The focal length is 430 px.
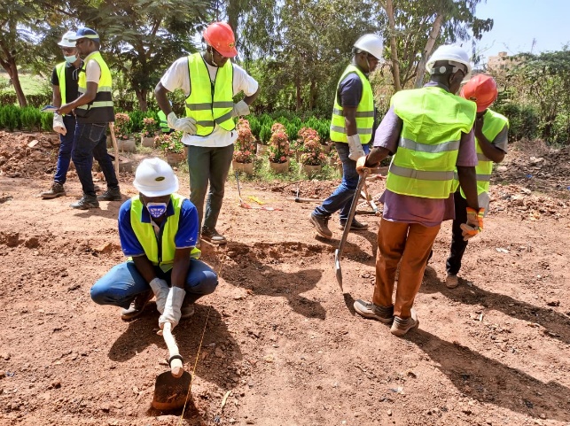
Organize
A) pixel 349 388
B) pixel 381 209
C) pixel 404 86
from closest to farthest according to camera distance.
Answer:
pixel 349 388, pixel 381 209, pixel 404 86

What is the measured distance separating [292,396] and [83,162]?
11.9 ft

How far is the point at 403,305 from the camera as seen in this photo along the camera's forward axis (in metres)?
2.84

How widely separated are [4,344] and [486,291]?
3.62m

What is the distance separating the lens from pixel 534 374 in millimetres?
2736

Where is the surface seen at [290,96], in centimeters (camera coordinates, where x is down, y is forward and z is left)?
(-458, 1689, -21)

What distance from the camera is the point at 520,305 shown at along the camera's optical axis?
353cm

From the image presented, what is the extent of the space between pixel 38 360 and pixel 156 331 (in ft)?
2.19

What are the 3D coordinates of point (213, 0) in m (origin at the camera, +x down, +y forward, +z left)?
(-6.86, 13.91, 2.32)

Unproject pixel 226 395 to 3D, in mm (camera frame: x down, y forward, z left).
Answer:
(988, 2334, 317)

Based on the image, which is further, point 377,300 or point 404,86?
point 404,86

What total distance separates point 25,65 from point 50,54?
6.84 ft

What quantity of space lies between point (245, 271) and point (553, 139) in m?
11.3

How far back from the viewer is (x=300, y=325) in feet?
9.90

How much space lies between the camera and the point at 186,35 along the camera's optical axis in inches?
528

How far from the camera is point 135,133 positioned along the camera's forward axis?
9750 mm

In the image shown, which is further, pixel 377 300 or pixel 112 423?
pixel 377 300

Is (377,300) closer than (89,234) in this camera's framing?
Yes

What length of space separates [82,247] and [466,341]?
325cm

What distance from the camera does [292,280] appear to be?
3.64 m

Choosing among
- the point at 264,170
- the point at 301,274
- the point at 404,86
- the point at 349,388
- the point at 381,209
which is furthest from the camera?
the point at 404,86

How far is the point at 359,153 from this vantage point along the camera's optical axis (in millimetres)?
3826

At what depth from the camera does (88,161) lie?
4.79 m
